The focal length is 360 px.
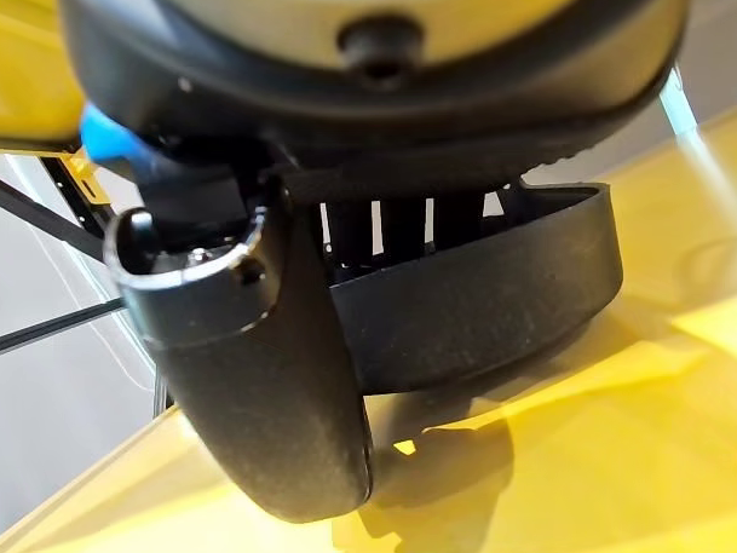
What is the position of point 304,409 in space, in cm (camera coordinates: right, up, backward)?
(-1.1, -2.3, -6.2)

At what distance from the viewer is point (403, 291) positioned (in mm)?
99

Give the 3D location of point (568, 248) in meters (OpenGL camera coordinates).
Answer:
(0.052, 0.007, -0.098)

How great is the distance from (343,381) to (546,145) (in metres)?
0.054

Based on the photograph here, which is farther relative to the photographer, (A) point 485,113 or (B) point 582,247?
(B) point 582,247

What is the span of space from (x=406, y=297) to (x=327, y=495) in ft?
0.166

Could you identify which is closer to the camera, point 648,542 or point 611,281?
point 648,542

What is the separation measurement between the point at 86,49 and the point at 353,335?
0.076 metres

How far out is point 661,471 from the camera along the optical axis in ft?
0.269

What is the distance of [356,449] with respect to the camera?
0.239 feet

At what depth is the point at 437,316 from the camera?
0.098 m

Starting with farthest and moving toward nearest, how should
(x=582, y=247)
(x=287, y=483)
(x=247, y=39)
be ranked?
(x=582, y=247), (x=287, y=483), (x=247, y=39)

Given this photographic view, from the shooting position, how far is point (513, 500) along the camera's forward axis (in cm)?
9.4

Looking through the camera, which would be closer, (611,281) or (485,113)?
(485,113)

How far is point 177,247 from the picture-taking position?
0.198 ft

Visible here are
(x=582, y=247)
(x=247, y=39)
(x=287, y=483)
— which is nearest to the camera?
(x=247, y=39)

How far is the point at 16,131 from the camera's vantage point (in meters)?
0.455

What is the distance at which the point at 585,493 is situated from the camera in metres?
0.086

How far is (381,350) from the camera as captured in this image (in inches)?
3.87

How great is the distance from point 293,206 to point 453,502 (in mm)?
92

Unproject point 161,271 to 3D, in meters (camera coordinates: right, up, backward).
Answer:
(-0.034, 0.001, -0.059)

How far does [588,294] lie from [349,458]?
8.0cm

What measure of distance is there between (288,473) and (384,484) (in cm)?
6.2
